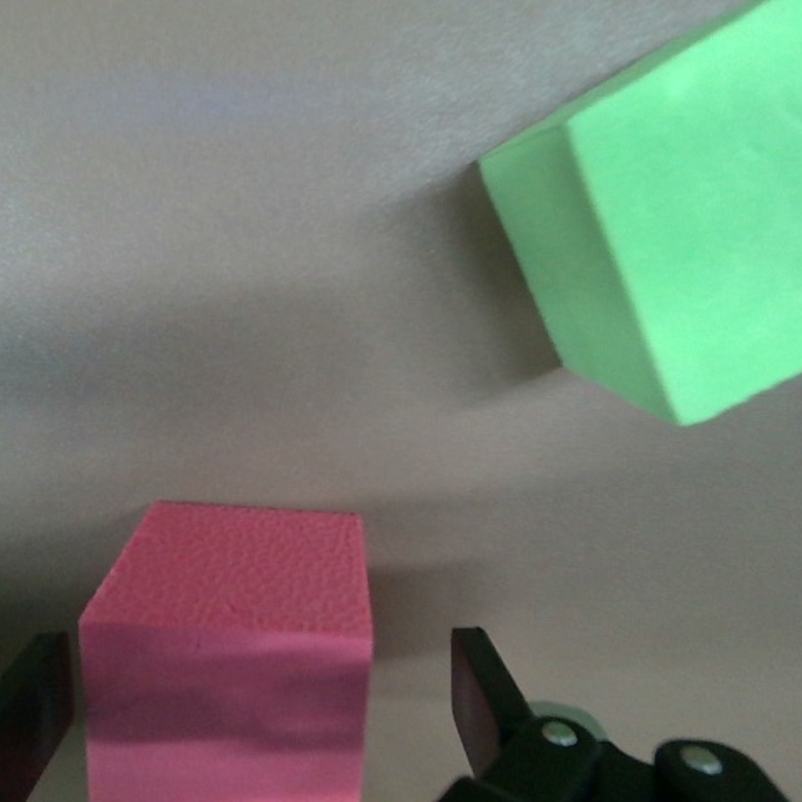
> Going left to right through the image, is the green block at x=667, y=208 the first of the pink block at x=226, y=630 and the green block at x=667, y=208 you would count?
No
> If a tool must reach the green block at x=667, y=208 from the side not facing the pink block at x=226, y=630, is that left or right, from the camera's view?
Right
